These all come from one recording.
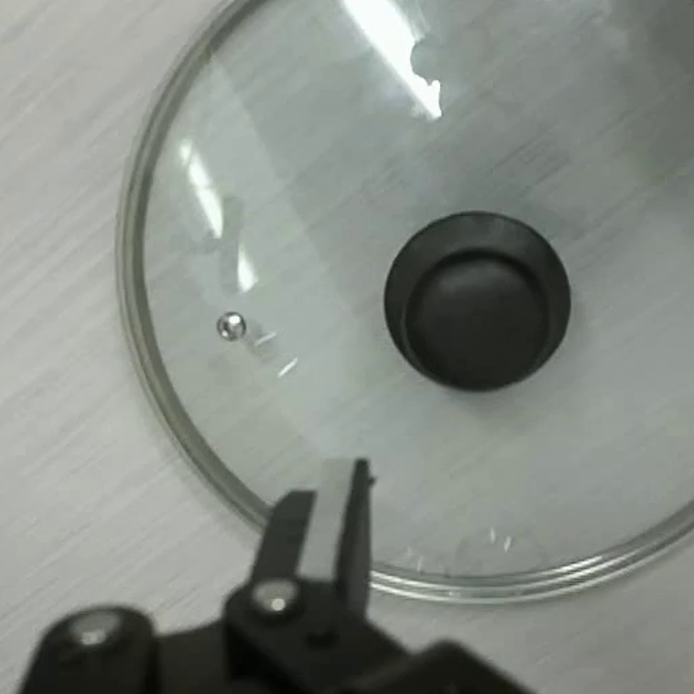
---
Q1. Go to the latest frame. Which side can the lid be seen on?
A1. Right.

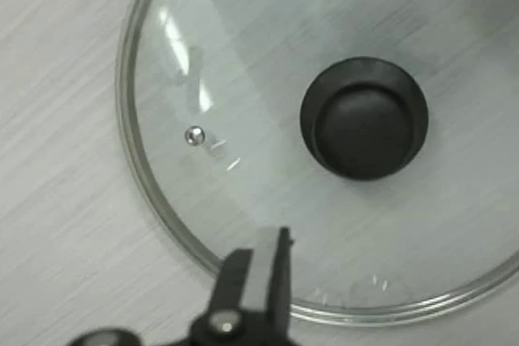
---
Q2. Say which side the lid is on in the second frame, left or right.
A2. Right.

